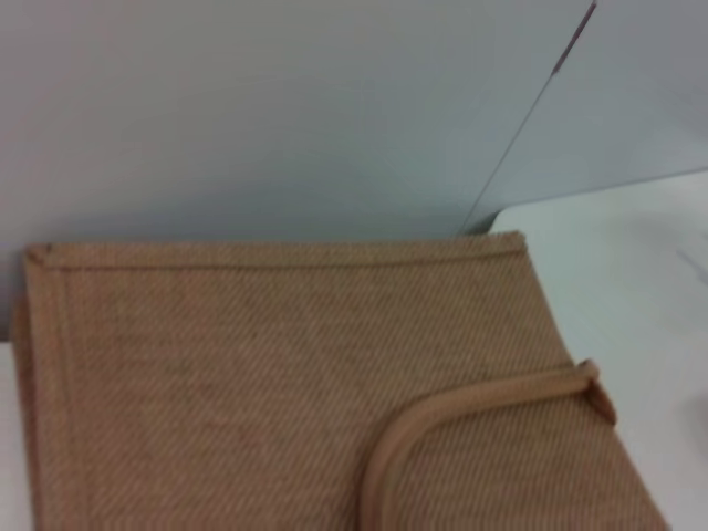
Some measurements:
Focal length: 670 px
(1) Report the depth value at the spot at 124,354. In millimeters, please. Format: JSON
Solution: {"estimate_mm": 263}
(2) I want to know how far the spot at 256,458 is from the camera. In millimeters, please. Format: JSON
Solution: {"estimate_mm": 253}
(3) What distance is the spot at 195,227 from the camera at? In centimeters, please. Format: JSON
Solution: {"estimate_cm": 33.3}
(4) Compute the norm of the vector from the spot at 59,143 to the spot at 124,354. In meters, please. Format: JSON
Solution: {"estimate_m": 0.085}
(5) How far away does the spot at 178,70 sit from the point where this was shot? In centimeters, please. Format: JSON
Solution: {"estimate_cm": 26.5}
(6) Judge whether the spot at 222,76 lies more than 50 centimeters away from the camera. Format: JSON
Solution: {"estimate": false}
